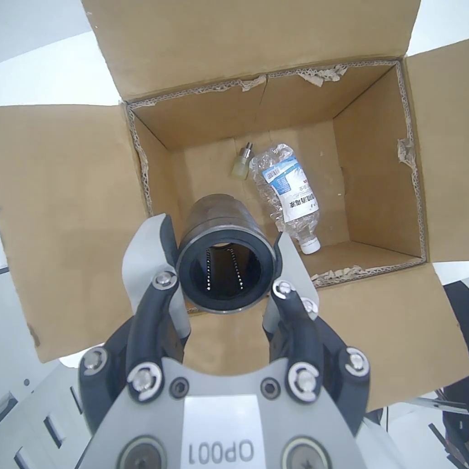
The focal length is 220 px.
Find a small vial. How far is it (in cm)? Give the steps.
Location: (241, 167)
Edge pixels: (238, 177), (249, 142)
Apparent span = sqrt((249 - 238)^2 + (177 - 142)^2) = 37 px
Physical span: about 6.3 cm
Depth = focal length * physical span / apparent span = 220 * 6.3 / 37 = 37.5 cm
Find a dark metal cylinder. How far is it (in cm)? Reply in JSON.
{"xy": [217, 212], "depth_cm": 11.3}
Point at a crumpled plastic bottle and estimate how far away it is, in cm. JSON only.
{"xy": [288, 191], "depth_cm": 32.3}
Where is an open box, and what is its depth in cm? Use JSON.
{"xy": [376, 182], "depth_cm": 29.8}
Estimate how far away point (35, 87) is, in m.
0.35
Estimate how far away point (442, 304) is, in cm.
21.6
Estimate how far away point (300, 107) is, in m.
0.30
